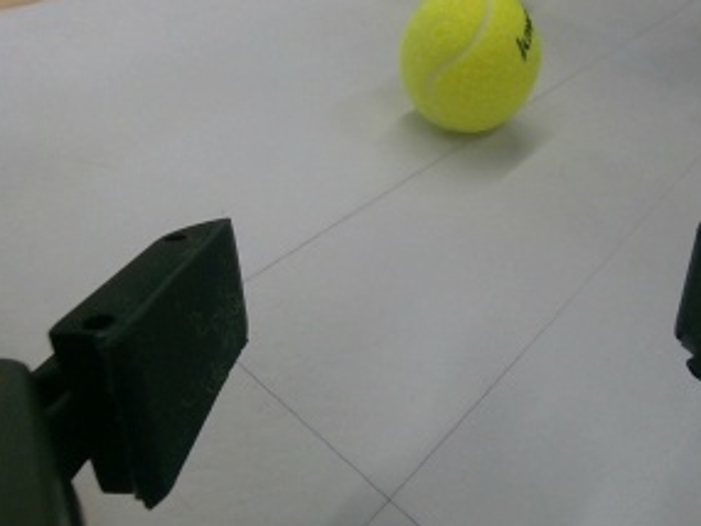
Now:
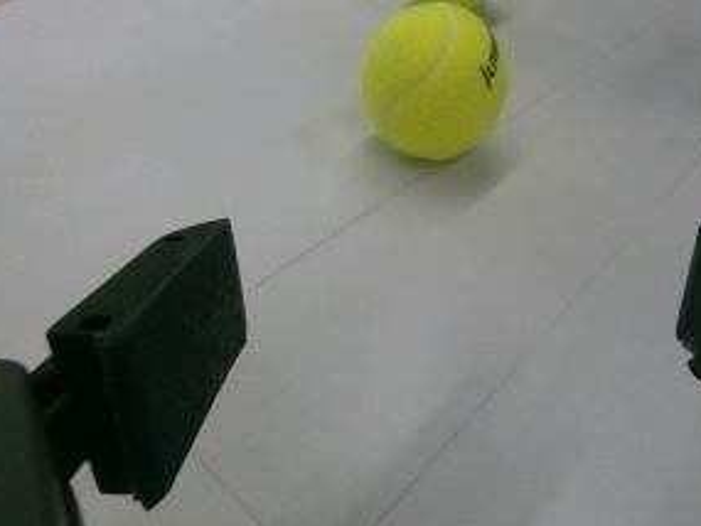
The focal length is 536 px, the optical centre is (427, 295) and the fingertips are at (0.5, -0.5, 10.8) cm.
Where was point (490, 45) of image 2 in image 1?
[525, 19]
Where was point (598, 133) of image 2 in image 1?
[623, 112]
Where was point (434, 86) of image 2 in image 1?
[474, 56]
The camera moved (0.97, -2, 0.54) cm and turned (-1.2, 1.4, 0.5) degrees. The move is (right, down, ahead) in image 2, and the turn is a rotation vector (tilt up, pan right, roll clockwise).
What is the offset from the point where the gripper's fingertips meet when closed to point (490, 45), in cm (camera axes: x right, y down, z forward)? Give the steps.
Same point in image 1: (525, 19)
Lens distortion: small
Corrected for the turn = (525, 19) rotated by (1.2, -1.4, -0.5) degrees = (510, 5)
Parallax in y = 5 - 45 = -40 px
Pixels from centre = 5 - 295 = -290 px
Depth = (focal length · move down - pixels from centre · move ahead) / parallax = (536 · (-2) - (-290) · 0.54) / (-40) = (-1072 - (-156.6)) / (-40) = -915.4 / (-40) = 22.9 cm
Right of the camera = (x - centre x) · depth / focal length = (490 - 427) · 22.9 / 536 = 2.7 cm
Down from the camera = (y - centre y) · depth / focal length = (45 - 295) · 22.9 / 536 = -10.7 cm
Offset = (right, down, depth) - fingertips = (2.7, -10.7, 22.9) - (0.5, -0.5, 10.8) = (2.2, -10.2, 12.1) cm
Is that point where the fingertips would close? no
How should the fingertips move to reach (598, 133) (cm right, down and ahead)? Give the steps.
Same point in image 1: (623, 112)
Lens distortion: small
Corrected for the turn = (623, 112) rotated by (1.2, -1.4, -0.5) degrees = (608, 99)
Parallax in y = 99 - 133 = -34 px
Pixels from centre = 99 - 295 = -196 px
Depth = (focal length · move down - pixels from centre · move ahead) / parallax = (536 · (-2) - (-196) · 0.54) / (-34) = (-1072 - (-105.84)) / (-34) = -966.16 / (-34) = 28.4 cm
Right of the camera = (x - centre x) · depth / focal length = (598 - 427) · 28.4 / 536 = 9.1 cm
Down from the camera = (y - centre y) · depth / focal length = (133 - 295) · 28.4 / 536 = -8.6 cm
Offset = (right, down, depth) - fingertips = (9.1, -8.6, 28.4) - (0.5, -0.5, 10.8) = (8.6, -8.1, 17.6) cm
Is that point where the fingertips would close? no
